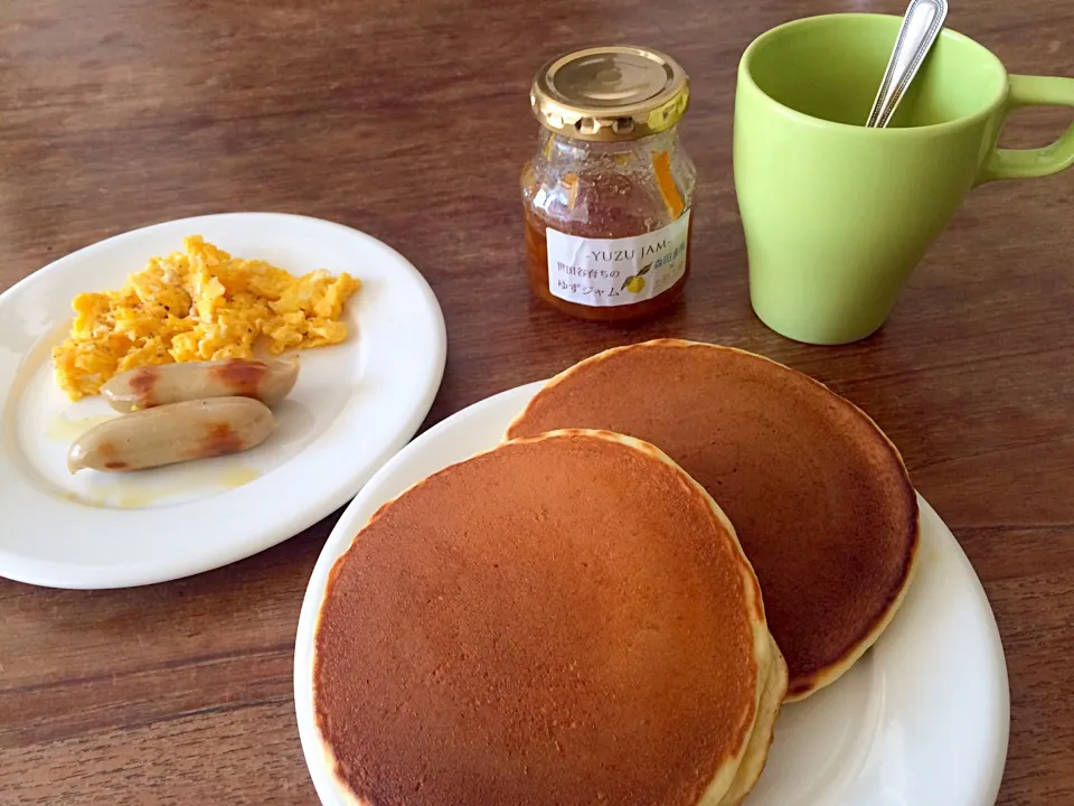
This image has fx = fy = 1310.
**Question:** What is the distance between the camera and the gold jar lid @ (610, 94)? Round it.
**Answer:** The camera is 44 cm from the gold jar lid @ (610, 94).

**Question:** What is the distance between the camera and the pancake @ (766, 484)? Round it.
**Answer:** The camera is 38 cm from the pancake @ (766, 484).

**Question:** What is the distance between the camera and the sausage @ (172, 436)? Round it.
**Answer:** The camera is 43 cm from the sausage @ (172, 436).

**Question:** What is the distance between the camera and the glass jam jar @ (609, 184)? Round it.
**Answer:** The camera is 46 cm from the glass jam jar @ (609, 184).

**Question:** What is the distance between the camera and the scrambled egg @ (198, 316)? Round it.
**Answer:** The camera is 49 cm from the scrambled egg @ (198, 316).

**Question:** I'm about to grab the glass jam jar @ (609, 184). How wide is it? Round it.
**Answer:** Roughly 6 cm.

